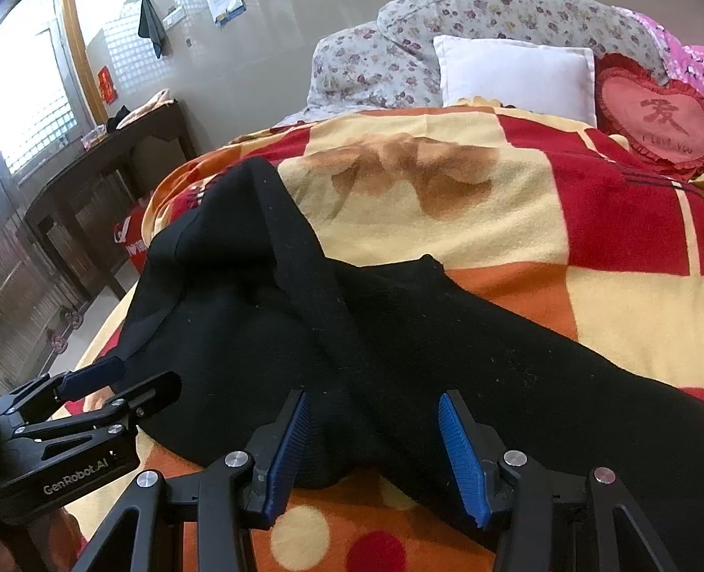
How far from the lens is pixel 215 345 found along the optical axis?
20.9cm

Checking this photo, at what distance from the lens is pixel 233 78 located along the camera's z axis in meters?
1.17

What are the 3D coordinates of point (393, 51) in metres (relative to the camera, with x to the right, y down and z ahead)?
(0.102, -0.655, 0.691)

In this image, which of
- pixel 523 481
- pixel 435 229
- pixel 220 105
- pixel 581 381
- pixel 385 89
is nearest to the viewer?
pixel 523 481

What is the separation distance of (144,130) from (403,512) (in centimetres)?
177.8

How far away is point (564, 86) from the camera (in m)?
0.47

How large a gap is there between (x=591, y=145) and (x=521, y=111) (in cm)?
11.1

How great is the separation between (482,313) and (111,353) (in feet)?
1.03

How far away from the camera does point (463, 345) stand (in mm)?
146

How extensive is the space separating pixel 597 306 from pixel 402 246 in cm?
14.4

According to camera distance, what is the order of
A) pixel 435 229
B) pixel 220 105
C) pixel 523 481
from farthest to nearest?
pixel 220 105, pixel 435 229, pixel 523 481

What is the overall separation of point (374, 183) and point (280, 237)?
122mm

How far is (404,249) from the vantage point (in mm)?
221

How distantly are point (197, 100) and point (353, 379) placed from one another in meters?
1.75

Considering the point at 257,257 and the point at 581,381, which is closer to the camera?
the point at 581,381

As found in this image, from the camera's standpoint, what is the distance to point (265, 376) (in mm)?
185

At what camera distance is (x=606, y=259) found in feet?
0.57

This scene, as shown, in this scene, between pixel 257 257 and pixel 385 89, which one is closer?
pixel 257 257

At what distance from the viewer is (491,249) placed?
19.8 cm

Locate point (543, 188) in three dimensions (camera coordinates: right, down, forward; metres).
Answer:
(0.140, -0.077, 0.196)

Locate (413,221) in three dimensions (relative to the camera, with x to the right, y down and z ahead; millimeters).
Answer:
(46, -49, 232)

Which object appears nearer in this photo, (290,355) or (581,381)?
(581,381)

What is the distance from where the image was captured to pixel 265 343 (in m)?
0.20
